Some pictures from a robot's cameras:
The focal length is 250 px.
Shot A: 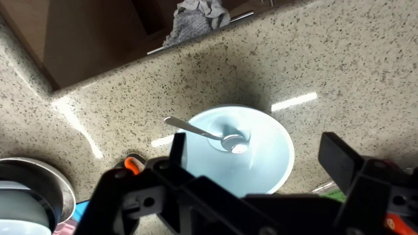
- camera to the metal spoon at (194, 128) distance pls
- 13.4 inches
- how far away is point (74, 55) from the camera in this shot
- 21.0 inches
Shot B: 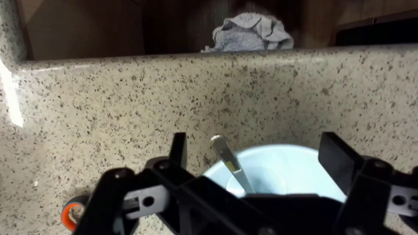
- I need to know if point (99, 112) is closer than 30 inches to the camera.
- yep
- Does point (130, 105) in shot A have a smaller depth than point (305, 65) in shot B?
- nope
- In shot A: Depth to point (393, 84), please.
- 15.3 inches
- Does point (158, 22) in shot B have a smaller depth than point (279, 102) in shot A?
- nope
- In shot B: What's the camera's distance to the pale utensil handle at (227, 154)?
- 7.7 inches
